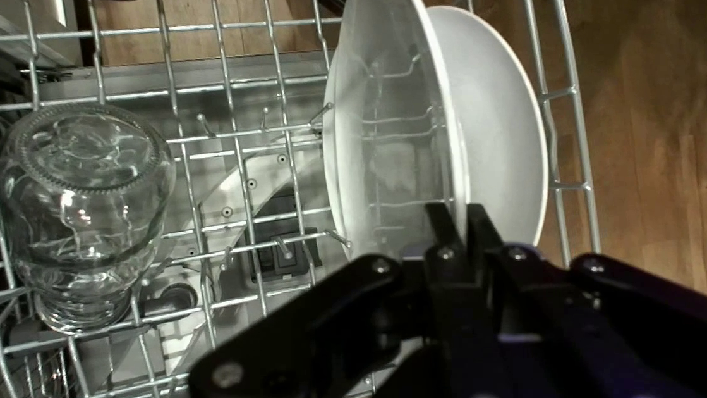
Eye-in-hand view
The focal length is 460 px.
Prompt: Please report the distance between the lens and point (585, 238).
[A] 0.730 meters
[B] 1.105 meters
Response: [B]

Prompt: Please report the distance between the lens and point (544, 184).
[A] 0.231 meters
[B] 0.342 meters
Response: [A]

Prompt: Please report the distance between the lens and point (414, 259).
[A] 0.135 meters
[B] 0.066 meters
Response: [A]

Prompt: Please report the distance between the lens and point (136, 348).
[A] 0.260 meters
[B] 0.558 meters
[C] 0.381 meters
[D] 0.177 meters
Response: [C]

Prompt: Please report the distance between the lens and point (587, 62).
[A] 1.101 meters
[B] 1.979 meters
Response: [A]

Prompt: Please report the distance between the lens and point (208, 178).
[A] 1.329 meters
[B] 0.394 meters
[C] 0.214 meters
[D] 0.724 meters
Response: [B]

